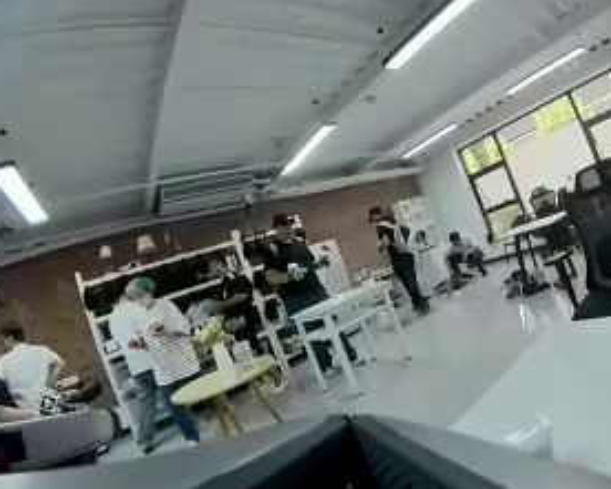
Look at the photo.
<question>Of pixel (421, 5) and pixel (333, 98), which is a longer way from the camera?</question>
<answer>pixel (333, 98)</answer>
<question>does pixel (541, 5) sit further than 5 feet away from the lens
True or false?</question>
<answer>true</answer>
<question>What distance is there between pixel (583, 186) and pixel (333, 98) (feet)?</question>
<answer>9.2</answer>
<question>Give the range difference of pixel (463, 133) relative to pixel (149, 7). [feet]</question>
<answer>8.4</answer>
